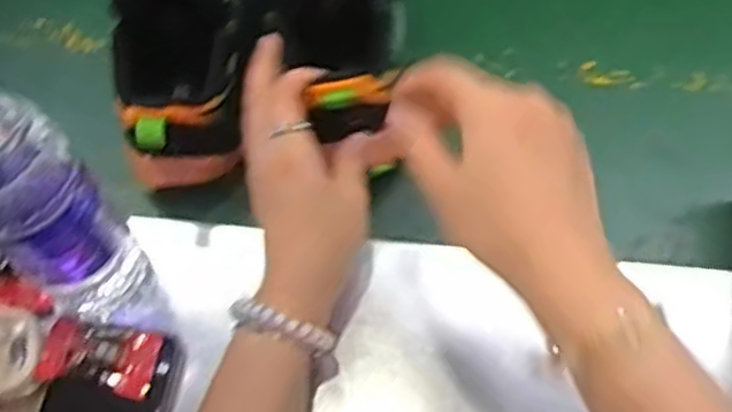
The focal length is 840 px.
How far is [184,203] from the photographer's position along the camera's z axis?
0.57 meters

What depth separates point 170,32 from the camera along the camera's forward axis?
0.56 meters

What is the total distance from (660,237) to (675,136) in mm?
81

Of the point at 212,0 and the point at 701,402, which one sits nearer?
the point at 701,402

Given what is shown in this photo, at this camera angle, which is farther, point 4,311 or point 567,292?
point 4,311

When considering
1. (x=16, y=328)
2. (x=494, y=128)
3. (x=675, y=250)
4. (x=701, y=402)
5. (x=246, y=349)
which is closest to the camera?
(x=701, y=402)

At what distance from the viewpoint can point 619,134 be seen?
59.9 centimetres

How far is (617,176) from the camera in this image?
1.918ft

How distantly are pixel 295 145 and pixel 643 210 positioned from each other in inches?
9.96

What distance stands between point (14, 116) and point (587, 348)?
284mm

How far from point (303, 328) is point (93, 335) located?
132mm

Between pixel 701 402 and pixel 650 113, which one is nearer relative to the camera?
pixel 701 402

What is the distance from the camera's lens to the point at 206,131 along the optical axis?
1.786ft

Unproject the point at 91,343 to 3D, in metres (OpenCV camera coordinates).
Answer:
(-0.160, 0.079, 0.493)

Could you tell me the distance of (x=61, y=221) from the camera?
1.393 ft

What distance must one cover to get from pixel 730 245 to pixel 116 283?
0.40m

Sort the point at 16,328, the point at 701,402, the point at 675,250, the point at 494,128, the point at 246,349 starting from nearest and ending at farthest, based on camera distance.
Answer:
the point at 701,402 → the point at 494,128 → the point at 246,349 → the point at 16,328 → the point at 675,250

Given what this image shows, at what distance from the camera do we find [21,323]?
1.672ft

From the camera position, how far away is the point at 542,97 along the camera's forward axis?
36.6 cm

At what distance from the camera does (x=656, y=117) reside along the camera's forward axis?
603mm

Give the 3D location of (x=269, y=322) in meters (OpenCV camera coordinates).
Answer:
(-0.052, 0.063, 0.457)

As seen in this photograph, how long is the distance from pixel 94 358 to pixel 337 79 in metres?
0.21

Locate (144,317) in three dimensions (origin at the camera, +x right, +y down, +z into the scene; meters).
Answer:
(-0.140, 0.069, 0.533)
